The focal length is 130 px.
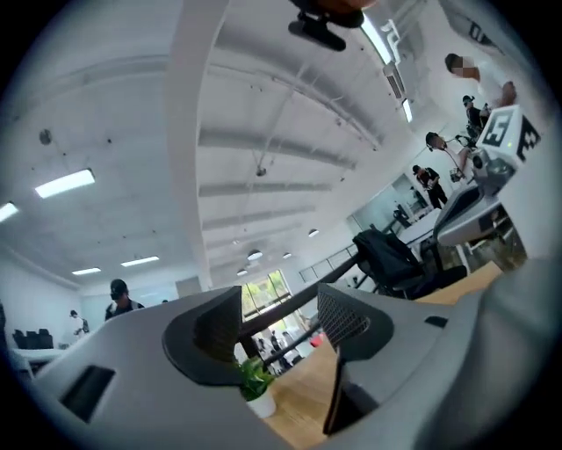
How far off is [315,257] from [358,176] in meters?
5.467

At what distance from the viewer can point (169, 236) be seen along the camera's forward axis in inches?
150.80

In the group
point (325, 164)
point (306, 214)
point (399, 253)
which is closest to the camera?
point (399, 253)

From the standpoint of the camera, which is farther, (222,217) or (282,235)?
(282,235)

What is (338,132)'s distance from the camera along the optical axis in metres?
3.110

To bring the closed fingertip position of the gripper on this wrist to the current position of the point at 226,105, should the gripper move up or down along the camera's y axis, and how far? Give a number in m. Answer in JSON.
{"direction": "up", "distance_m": 1.981}

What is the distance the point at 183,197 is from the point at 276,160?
2746 millimetres

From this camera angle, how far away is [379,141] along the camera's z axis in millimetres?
3810

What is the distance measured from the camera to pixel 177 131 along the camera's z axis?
637 mm

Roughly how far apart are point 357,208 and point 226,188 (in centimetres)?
671.3

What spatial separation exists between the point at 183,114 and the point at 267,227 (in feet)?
19.683

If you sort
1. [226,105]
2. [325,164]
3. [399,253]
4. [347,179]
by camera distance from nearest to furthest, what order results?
[399,253] < [226,105] < [325,164] < [347,179]

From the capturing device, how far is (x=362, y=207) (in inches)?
264.98

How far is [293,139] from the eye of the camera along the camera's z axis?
2.909 meters

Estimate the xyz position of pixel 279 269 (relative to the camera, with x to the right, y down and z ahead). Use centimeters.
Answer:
(-0.6, 322.6, 908.7)

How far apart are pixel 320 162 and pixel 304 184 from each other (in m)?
1.222

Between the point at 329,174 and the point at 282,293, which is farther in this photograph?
the point at 282,293

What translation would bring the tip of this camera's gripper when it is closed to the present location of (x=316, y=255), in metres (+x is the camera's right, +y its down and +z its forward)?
(2.371, 2.001, 8.214)

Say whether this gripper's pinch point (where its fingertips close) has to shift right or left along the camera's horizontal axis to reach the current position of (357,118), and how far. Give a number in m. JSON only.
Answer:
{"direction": "right", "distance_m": 2.026}

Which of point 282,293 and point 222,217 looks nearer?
point 222,217

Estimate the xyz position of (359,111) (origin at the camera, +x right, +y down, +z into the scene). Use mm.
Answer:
(1991, -2810, 2434)

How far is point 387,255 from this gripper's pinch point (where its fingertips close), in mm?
1362

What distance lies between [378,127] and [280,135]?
3.418 meters

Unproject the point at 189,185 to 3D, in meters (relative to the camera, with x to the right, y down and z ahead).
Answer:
(-0.820, -0.350, 1.049)

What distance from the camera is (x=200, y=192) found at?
3074 mm

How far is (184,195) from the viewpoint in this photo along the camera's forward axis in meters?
1.117

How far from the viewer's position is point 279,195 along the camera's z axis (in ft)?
15.979
